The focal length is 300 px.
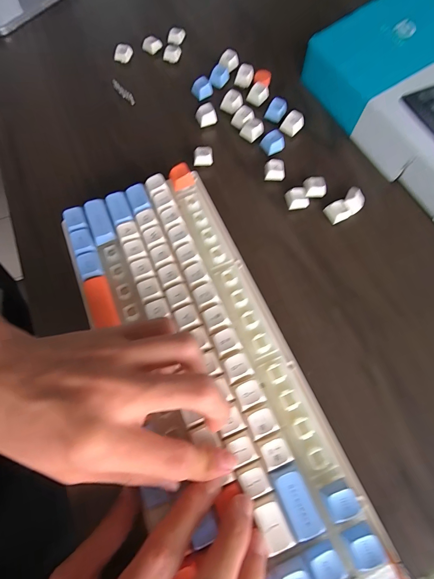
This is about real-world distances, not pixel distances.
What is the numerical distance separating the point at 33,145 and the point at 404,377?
812 millimetres

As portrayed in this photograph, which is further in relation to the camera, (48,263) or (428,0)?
(48,263)

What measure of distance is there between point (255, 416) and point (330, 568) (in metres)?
0.087

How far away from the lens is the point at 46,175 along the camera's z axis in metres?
0.744

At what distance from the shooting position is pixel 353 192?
0.289m

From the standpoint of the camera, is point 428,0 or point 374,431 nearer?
point 374,431

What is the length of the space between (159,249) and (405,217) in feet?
0.799

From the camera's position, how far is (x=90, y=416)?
14.4 centimetres

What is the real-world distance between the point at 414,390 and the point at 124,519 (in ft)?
0.727

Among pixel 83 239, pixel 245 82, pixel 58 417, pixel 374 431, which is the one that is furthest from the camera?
pixel 245 82

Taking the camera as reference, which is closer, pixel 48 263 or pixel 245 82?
pixel 245 82

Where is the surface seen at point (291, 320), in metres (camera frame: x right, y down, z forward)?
(0.062, 0.026, 0.253)

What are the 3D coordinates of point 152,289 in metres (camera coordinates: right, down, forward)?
(-0.050, 0.000, 0.236)

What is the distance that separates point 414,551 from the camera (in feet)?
0.599

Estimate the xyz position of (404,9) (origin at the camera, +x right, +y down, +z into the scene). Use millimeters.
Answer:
(194, -289, 314)

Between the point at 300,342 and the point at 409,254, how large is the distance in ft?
0.477

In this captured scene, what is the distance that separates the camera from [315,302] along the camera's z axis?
0.261 metres

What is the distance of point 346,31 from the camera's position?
332 millimetres

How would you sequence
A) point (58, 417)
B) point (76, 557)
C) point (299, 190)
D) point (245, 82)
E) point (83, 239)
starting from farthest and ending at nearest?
point (245, 82) → point (299, 190) → point (83, 239) → point (76, 557) → point (58, 417)

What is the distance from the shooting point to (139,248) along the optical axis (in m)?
0.248

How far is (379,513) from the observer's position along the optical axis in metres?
0.195

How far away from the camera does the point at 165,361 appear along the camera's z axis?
16.6 centimetres

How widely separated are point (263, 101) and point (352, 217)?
173 millimetres
